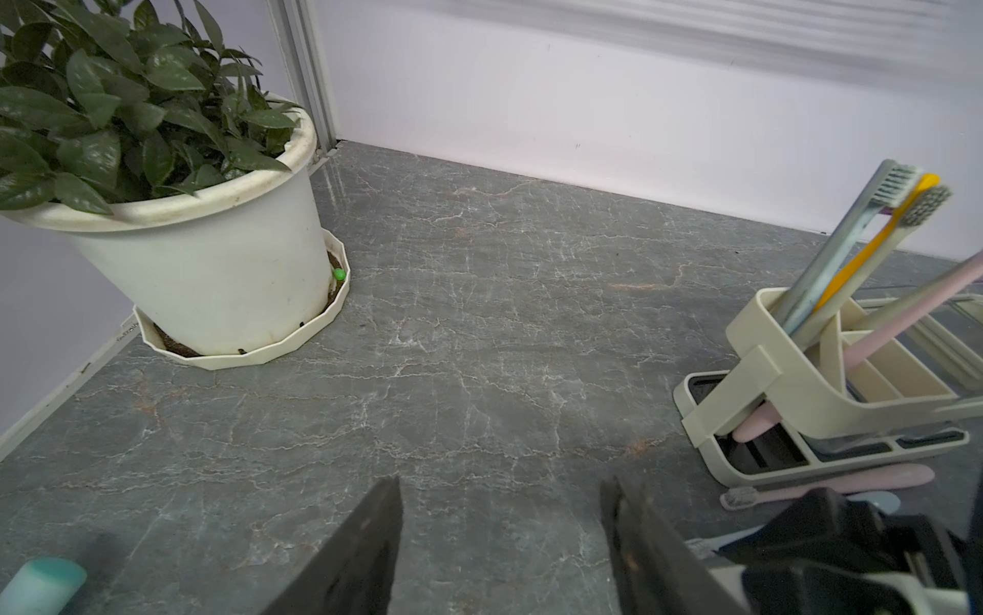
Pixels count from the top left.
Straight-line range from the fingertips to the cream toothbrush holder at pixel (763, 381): 19.9 centimetres.
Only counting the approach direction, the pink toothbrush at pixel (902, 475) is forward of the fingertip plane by 12.0 centimetres.
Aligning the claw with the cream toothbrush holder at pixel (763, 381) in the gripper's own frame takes 16.3 centimetres to the right and 4.6 centimetres down.
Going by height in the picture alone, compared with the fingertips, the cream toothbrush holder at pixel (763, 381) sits higher.
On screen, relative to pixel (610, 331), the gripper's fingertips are lower.
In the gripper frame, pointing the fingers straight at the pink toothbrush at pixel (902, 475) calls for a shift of 31.8 centimetres to the right and 14.6 centimetres down.
